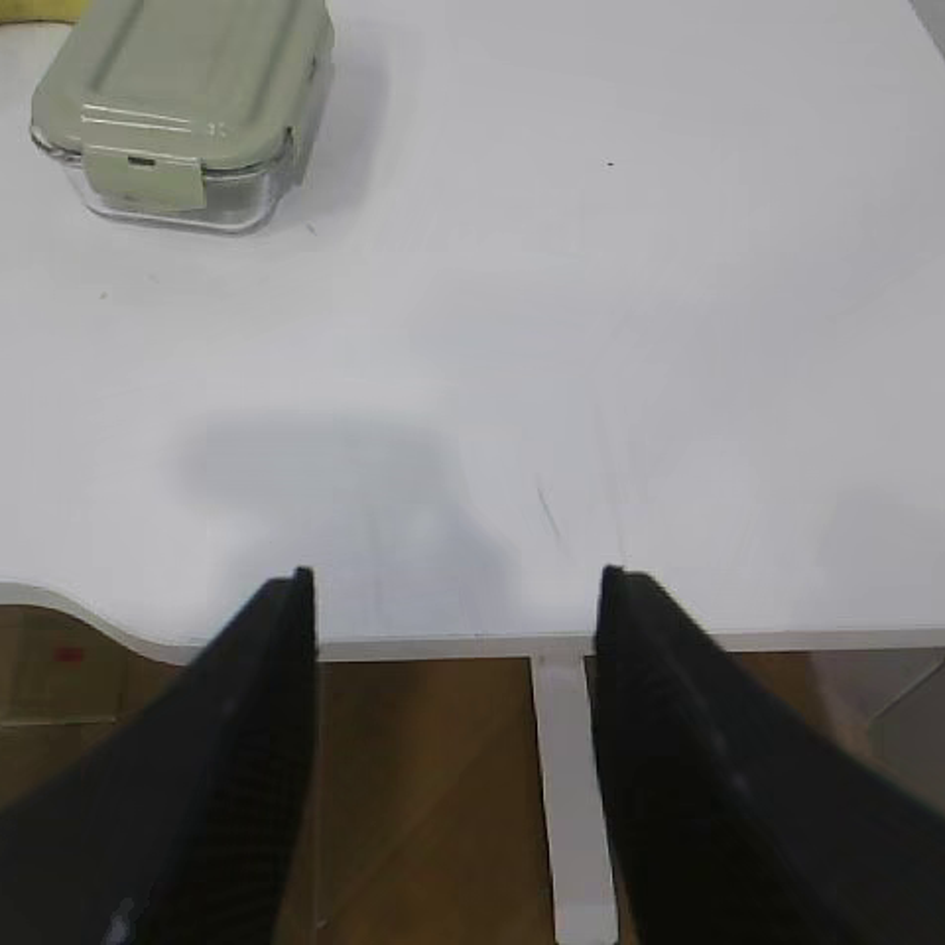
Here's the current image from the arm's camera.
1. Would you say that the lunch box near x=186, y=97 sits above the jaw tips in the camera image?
yes
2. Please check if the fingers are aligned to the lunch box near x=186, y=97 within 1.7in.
no
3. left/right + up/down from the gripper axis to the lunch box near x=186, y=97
left 10.1cm / up 3.6cm
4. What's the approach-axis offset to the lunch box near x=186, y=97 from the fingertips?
31.5cm
